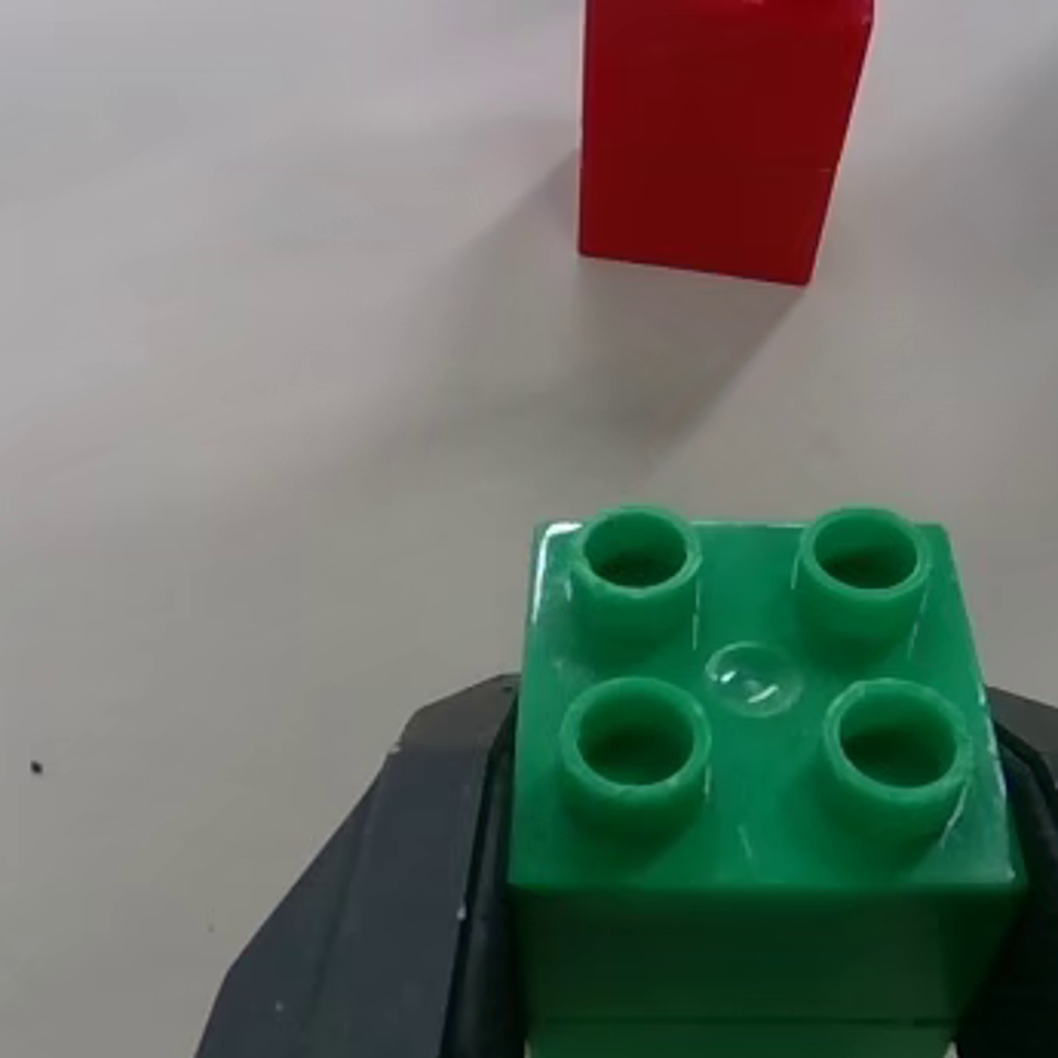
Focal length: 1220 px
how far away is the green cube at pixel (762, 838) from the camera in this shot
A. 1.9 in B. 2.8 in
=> B.
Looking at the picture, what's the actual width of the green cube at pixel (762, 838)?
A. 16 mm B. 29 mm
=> B.
